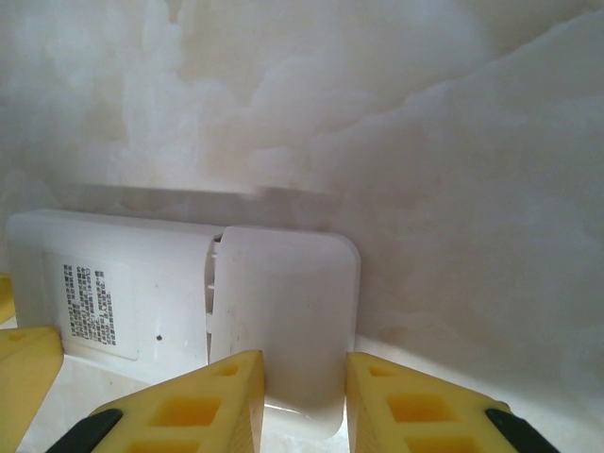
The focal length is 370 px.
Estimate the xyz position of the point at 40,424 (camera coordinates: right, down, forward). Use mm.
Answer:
(-120, 89, 169)

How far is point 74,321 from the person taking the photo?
124 millimetres

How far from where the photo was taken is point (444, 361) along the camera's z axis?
0.322 ft

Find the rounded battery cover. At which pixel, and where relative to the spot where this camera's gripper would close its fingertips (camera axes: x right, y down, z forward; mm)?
(283, 302), offset (-5, -17, 3)

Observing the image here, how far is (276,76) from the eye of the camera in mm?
106

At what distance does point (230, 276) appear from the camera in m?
0.099

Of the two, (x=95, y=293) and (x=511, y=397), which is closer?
(x=511, y=397)

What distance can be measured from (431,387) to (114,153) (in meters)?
0.124

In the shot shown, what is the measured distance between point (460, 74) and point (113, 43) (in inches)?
4.42

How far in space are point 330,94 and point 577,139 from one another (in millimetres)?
59

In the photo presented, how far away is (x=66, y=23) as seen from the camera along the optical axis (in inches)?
5.22

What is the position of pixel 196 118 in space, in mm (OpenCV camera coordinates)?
(-33, -36, 117)

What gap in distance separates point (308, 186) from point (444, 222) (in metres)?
0.038

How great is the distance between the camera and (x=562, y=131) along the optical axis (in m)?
0.082

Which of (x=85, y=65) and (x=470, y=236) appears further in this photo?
(x=85, y=65)

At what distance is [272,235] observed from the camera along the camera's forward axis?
10.2cm

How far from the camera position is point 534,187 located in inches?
3.37

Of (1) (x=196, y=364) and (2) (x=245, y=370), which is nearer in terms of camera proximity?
(2) (x=245, y=370)
